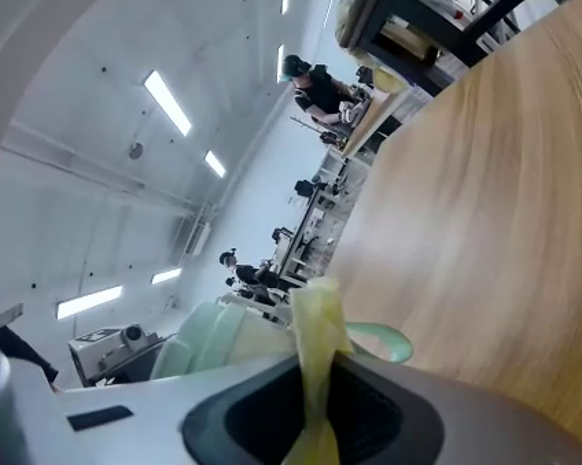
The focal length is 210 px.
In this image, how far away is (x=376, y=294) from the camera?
271 mm

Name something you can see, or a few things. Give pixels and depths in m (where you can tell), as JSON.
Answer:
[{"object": "cloth", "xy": [316, 331], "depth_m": 0.088}, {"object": "container", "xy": [217, 338]}]

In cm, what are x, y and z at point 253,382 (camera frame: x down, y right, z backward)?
(5.5, -1.6, -6.6)

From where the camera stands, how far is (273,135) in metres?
5.26

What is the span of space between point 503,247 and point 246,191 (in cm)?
543.6

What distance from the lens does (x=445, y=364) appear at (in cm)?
11.8

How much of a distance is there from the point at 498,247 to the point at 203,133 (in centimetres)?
540.9

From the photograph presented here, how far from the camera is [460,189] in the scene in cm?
18.8

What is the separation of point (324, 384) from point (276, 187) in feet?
17.54

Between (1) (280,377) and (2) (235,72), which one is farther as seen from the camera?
(2) (235,72)

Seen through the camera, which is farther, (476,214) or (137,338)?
(137,338)

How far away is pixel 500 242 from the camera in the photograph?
11.7cm

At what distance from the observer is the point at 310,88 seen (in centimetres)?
156.5

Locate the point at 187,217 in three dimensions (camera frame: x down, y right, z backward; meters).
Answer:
(-0.415, -2.671, -5.202)

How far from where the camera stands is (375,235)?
364mm

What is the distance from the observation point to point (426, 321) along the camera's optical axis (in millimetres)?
162

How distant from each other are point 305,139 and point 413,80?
524.2 cm

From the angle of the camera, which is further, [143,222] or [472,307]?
[143,222]
